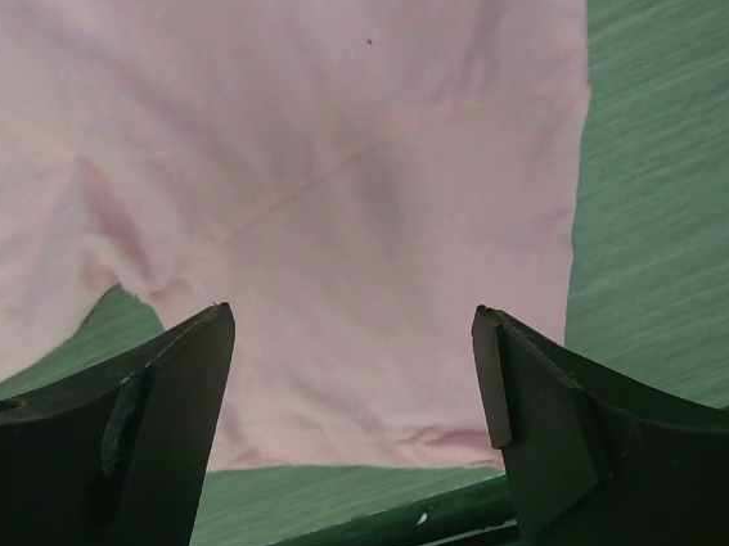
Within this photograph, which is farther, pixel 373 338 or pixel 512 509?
pixel 512 509

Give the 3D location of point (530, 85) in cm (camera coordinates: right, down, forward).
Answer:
(6.6, -7.5, 19.9)

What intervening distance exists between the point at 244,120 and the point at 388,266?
0.088m

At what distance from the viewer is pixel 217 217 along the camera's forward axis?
0.734 ft

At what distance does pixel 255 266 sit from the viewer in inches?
9.08

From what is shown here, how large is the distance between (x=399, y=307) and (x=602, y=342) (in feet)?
0.310

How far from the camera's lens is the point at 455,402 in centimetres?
24.5

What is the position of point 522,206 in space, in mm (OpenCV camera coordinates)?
(67, -29, 214)

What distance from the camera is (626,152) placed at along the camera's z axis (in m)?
0.204

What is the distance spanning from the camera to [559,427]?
0.092 m

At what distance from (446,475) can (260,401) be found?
0.338 feet

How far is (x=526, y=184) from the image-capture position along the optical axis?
0.211 metres

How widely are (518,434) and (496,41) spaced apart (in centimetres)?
15.1

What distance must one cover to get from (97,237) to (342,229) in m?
0.114

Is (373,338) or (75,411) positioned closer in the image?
(75,411)

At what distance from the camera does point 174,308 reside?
239 millimetres

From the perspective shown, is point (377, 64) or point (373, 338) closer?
point (377, 64)

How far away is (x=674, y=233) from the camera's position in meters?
0.213

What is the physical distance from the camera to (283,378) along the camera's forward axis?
0.248 metres

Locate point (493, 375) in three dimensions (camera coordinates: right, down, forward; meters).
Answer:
(0.035, 0.028, 0.139)

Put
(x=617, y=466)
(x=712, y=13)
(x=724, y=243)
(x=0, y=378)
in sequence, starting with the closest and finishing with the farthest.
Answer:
(x=617, y=466)
(x=712, y=13)
(x=724, y=243)
(x=0, y=378)

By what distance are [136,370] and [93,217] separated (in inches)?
6.32

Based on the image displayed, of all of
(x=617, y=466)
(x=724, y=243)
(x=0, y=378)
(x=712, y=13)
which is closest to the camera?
(x=617, y=466)
